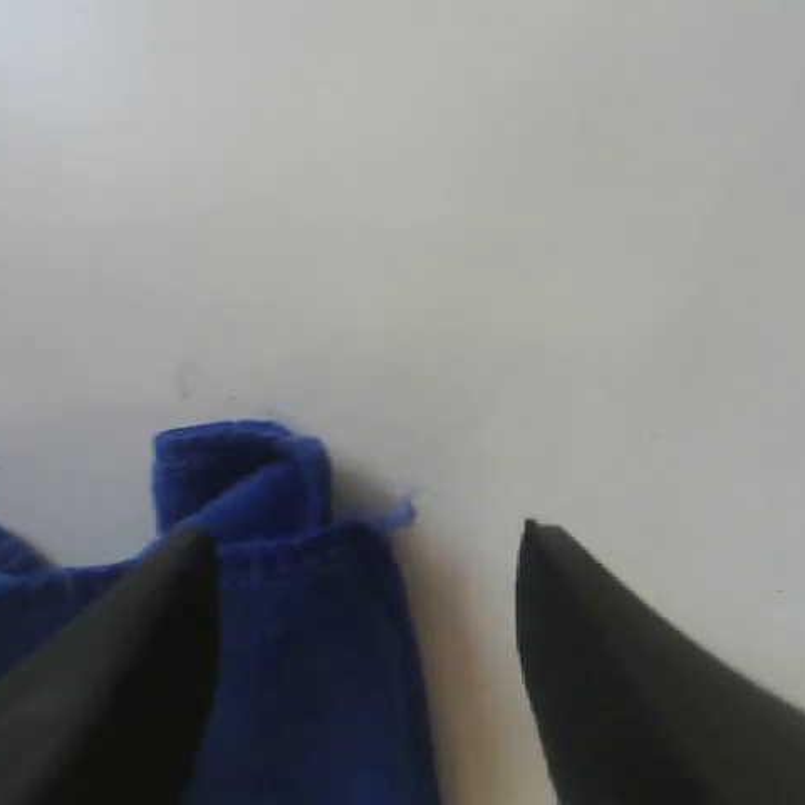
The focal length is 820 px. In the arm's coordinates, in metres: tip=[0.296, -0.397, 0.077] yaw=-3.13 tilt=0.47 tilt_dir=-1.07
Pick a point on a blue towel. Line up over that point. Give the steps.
Blue towel: at (287, 680)
Spot straight below the gripper: (416, 536)
Offset right in the image: about -0.021 m
Offset up in the image: about -0.025 m
Image right, in the arm's axes = (cos(yaw), sin(yaw)) = (cos(-3.13), sin(-3.13)) = (-1.000, -0.012)
Image up, in the arm's axes = (-sin(yaw), cos(yaw)) = (0.012, -1.000)
Move = offset right * image right + offset up * image up = -0.021 * (-1.000, -0.012) + (-0.025) * (0.012, -1.000) = (0.021, 0.025) m
Goal = tip + move = (0.296, -0.397) + (0.021, 0.025) = (0.317, -0.372) m
Distance to move = sqrt(0.021^2 + 0.025^2) = 0.033 m
Lined up before moving (within 0.02 m)? 0.033 >= 0.02, so no
